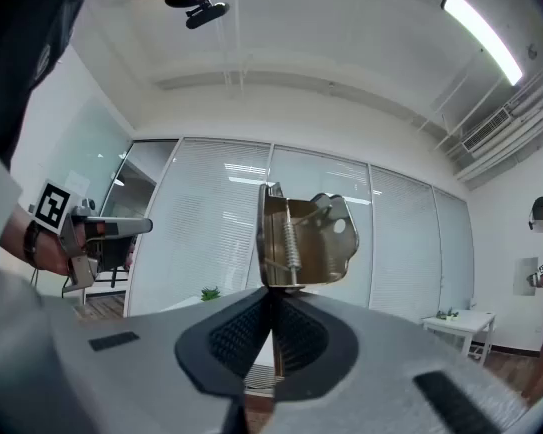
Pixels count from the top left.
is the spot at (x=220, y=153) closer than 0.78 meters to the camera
no

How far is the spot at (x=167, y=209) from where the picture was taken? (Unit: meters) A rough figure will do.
1.33 meters

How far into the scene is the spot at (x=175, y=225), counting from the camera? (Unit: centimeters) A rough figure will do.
128 centimeters

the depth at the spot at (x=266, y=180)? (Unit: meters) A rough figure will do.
1.45 meters

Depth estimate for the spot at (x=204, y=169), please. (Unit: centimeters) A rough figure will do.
148 centimeters

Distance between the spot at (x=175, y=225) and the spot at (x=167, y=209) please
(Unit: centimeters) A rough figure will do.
21 centimeters

